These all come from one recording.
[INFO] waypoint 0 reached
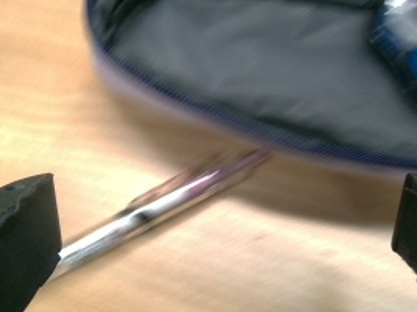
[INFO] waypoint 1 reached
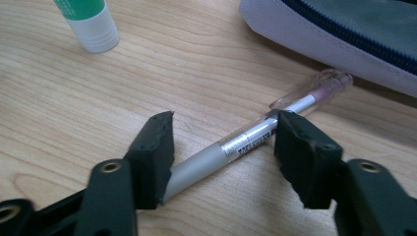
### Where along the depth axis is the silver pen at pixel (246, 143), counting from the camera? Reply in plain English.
By my estimate, the silver pen at pixel (246, 143) is 10.3 centimetres from the camera.

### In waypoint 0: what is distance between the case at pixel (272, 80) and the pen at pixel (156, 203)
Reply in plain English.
The case at pixel (272, 80) and the pen at pixel (156, 203) sit about 8.0 centimetres from each other.

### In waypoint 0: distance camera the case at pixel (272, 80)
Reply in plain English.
Measured from the camera, the case at pixel (272, 80) is 16.3 centimetres away.

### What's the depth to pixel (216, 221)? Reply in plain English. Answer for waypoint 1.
Measured from the camera, pixel (216, 221) is 9.2 centimetres away.

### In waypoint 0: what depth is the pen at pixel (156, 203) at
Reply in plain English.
In camera coordinates, the pen at pixel (156, 203) has a depth of 13.8 centimetres.

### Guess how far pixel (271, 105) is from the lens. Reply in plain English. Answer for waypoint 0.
In camera coordinates, pixel (271, 105) has a depth of 15.3 centimetres.

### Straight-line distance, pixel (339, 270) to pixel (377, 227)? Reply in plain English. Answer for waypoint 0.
In the real scene, pixel (339, 270) and pixel (377, 227) are separated by 2.4 centimetres, point to point.

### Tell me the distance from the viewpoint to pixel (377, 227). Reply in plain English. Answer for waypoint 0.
From where the picture was taken, pixel (377, 227) is about 13.3 centimetres away.

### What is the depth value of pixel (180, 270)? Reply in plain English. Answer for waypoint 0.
Measured from the camera, pixel (180, 270) is 13.0 centimetres away.

